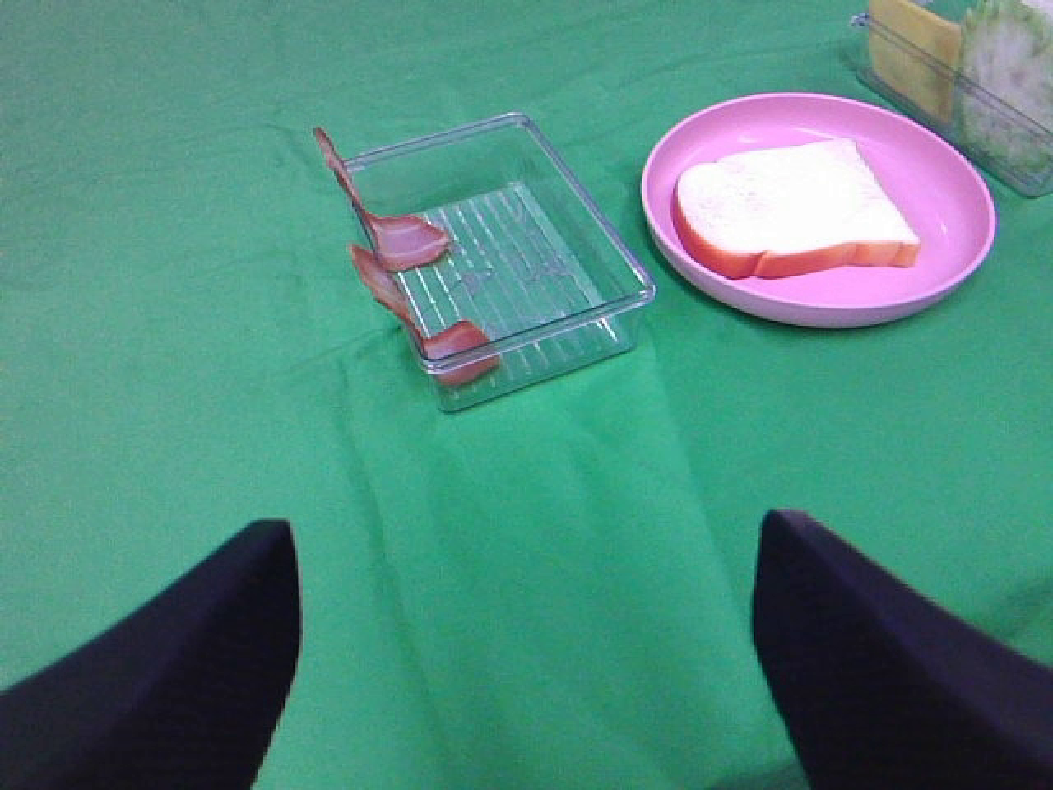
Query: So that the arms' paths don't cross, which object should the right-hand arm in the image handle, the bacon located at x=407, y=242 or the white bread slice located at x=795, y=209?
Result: The white bread slice.
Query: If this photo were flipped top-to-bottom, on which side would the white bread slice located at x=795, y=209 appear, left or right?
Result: Right.
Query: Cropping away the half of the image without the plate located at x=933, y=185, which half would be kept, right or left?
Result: Right.
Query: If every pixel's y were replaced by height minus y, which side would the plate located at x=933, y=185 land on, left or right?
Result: Right.
